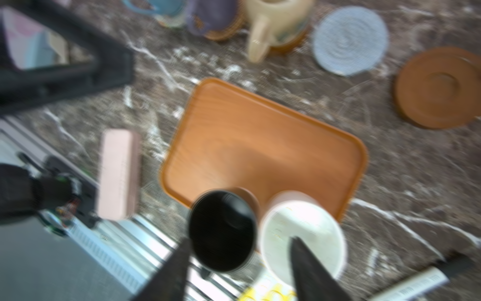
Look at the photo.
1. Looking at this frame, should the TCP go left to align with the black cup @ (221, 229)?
yes
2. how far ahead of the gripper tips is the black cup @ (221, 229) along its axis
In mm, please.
128
